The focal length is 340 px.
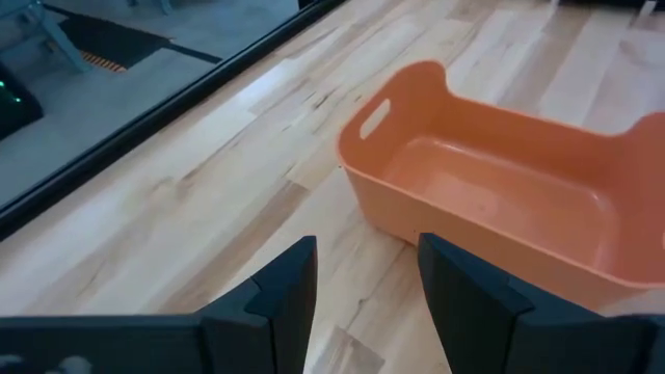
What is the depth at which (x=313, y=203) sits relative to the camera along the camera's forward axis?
328mm

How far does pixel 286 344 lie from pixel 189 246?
27.3 centimetres

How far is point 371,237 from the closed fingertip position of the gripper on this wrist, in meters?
0.183

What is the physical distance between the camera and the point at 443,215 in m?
0.203

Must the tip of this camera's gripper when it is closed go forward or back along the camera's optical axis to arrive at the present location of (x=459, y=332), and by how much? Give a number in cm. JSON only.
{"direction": "back", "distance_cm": 3.2}

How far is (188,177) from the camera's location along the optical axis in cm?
38.1

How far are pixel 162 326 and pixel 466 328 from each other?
6.4cm

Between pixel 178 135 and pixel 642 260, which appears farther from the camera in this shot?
pixel 178 135

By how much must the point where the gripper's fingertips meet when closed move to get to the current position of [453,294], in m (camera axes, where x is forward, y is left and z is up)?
(-0.030, -0.018, -0.006)

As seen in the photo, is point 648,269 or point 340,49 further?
point 340,49

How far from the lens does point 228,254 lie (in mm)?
298

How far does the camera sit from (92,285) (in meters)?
0.292

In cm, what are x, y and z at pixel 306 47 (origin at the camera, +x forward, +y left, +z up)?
(56.5, 4.9, 23.7)

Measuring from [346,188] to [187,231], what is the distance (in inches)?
6.28

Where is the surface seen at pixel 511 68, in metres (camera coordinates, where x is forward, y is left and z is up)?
(0.426, -0.225, 0.153)

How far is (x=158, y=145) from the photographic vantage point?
0.427 meters

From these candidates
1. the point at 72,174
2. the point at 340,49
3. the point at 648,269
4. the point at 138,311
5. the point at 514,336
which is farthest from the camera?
the point at 340,49

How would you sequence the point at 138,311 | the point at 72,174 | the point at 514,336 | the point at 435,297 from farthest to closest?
the point at 72,174 → the point at 138,311 → the point at 435,297 → the point at 514,336

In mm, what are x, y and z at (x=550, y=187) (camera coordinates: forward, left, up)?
(286, -184, 1)

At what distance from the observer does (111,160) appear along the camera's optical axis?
1.311ft

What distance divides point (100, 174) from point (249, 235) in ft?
0.754

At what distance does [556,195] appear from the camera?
28.3 cm

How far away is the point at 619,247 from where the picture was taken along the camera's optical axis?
23.9 cm

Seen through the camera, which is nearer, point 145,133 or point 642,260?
point 642,260

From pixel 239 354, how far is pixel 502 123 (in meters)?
0.299

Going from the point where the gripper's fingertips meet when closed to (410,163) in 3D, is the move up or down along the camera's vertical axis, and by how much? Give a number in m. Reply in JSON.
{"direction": "up", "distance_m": 0.043}

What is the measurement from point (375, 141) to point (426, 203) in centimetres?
10.6
